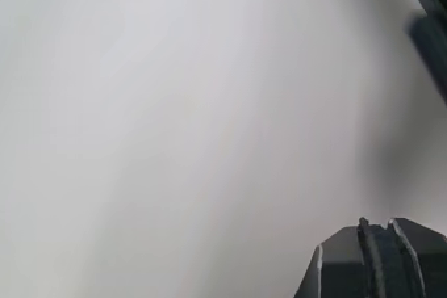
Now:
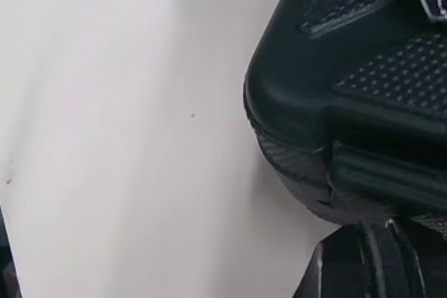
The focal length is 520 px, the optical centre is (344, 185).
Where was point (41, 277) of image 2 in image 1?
out of view
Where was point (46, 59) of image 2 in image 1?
out of view
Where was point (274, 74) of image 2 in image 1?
moved
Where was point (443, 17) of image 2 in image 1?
moved
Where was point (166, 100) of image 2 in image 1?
[7, 35]
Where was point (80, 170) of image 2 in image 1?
out of view
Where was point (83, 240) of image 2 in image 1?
out of view
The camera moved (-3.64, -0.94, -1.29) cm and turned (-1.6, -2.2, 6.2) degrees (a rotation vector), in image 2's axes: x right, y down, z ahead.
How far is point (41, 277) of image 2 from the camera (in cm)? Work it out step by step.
Same point in image 1: out of view, so can't triangulate
Depth by eye ≈ 13.7 cm
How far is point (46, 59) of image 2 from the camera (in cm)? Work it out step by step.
Same point in image 1: out of view, so can't triangulate
Depth by eye ≈ 17.0 cm
